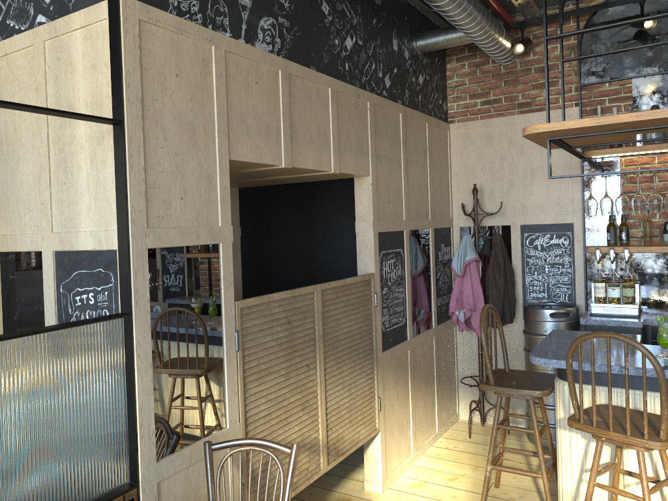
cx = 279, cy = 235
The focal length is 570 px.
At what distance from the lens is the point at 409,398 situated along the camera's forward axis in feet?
13.3

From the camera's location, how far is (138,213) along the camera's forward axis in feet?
6.61

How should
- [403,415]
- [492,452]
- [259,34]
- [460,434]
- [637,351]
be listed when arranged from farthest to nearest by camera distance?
[460,434]
[403,415]
[492,452]
[637,351]
[259,34]

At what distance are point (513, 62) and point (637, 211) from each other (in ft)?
6.81

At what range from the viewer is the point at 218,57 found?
2.39 meters

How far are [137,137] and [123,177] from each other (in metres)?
0.15

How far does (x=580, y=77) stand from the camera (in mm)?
4309

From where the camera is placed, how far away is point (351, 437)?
10.9 ft

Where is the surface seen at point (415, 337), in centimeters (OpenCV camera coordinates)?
(98, 73, 414)

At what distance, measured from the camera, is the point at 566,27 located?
172 inches

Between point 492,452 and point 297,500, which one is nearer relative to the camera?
point 492,452

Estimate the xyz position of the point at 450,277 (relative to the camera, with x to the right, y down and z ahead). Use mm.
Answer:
(1439, 352, 4833)

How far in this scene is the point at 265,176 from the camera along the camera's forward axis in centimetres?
332

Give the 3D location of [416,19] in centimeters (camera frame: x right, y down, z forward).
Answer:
(103, -164, 435)

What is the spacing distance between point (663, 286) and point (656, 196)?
1560mm

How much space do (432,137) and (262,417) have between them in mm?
2829

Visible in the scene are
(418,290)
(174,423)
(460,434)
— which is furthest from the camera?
(460,434)

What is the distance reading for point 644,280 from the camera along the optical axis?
4.15m

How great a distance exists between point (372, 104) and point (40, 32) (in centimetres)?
205

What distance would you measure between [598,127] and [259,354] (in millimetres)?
1995

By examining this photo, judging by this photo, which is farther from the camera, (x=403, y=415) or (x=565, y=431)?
(x=403, y=415)

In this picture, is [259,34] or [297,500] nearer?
[259,34]

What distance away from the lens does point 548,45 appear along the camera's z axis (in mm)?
4458
